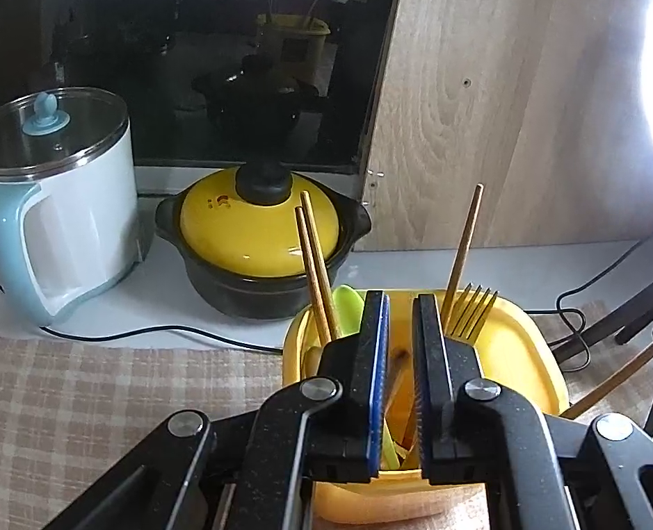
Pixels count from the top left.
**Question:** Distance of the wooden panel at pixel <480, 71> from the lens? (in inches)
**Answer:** 15.1

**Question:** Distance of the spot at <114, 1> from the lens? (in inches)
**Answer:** 14.4

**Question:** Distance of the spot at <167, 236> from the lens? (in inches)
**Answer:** 13.9

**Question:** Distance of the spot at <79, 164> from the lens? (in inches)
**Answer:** 11.5

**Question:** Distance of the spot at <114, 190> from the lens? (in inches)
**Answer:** 13.4

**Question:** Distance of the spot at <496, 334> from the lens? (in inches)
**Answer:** 9.9

